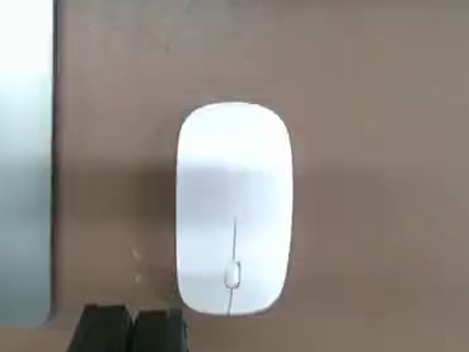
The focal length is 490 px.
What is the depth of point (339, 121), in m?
0.258
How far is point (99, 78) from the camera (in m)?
0.251
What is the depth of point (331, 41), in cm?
25.2
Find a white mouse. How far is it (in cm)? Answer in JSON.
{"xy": [233, 207], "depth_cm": 25.1}
